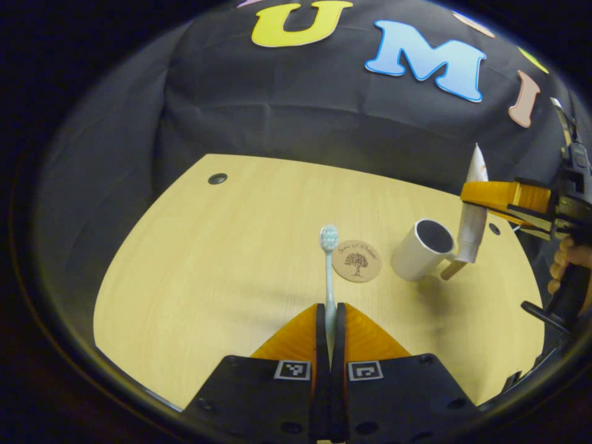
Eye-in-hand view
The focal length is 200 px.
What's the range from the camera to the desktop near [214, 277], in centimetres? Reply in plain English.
Along the camera's viewing axis, the desktop near [214, 277] is 32.4 cm out.
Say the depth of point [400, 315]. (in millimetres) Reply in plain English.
Point [400, 315] has a depth from the camera of 270 mm.
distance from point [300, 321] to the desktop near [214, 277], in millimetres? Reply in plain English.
The distance separating point [300, 321] and the desktop near [214, 277] is roughly 263 mm.
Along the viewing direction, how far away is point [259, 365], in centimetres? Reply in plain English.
Point [259, 365] appears at a camera distance of 6.0 cm.
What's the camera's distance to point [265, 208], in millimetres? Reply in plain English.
The camera sees point [265, 208] at a depth of 463 mm.
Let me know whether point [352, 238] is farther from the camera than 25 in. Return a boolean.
false
